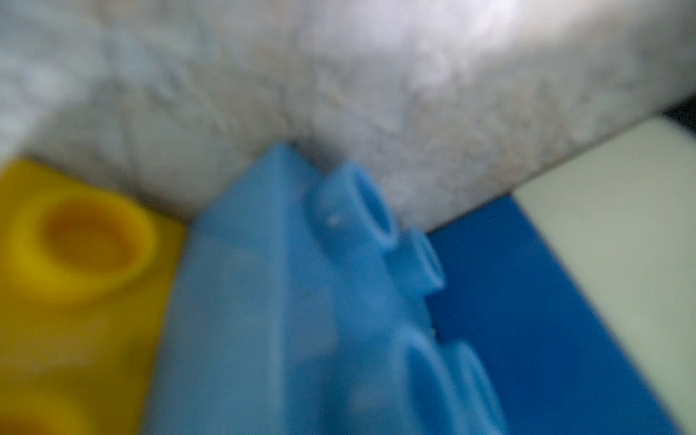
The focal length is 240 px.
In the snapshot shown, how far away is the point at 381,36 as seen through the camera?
0.043 metres

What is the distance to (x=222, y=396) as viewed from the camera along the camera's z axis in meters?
0.040

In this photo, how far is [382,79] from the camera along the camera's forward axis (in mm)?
48

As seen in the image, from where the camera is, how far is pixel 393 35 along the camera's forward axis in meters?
0.043

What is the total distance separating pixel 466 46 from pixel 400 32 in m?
0.013

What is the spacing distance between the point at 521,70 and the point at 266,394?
0.072 meters

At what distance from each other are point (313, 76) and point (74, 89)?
4.1 centimetres

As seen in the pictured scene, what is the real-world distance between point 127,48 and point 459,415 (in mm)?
85

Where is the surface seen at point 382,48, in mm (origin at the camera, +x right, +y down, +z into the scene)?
(7, -29, 44)

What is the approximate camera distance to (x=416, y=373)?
0.164ft

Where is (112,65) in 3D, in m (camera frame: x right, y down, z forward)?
(-0.038, -0.024, 0.040)

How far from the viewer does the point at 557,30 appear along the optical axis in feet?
0.149

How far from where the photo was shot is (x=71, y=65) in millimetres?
40

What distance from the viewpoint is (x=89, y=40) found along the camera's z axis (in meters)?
0.038

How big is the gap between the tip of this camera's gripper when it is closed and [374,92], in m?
0.088

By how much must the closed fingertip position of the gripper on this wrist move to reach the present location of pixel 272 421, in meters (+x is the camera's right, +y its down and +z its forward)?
(-0.010, -0.024, -0.061)

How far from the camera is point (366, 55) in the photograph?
0.045 metres

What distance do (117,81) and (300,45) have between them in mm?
32

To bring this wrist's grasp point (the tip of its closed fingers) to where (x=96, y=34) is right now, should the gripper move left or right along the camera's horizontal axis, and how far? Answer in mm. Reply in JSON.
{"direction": "left", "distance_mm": 38}

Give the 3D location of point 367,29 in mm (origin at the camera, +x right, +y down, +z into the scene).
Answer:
(4, -31, 42)

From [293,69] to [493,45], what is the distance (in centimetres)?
3.8
